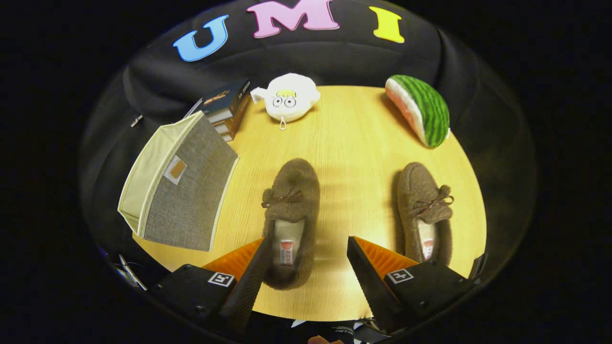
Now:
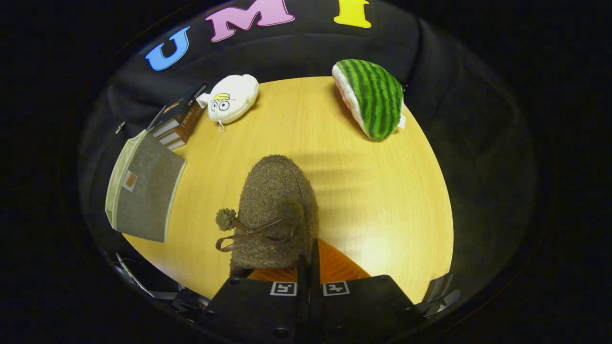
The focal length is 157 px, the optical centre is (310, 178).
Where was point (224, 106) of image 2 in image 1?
[290, 102]
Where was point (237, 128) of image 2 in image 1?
[301, 128]
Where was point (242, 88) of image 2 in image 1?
[303, 88]
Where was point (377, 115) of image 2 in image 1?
[435, 127]
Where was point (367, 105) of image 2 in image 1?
[429, 119]
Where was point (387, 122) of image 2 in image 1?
[441, 133]
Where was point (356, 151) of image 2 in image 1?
[419, 156]
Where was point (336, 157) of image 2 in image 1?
[407, 160]
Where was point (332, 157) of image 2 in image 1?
[404, 160]
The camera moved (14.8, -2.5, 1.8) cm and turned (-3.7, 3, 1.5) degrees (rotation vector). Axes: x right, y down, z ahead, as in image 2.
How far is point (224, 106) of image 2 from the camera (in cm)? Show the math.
Same point in image 1: (290, 102)
Lens distortion: too large to triangulate
Depth by eye ≈ 32.7 cm
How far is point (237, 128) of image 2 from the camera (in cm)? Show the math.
Same point in image 1: (301, 128)
Lens distortion: too large to triangulate
Depth by eye ≈ 37.9 cm
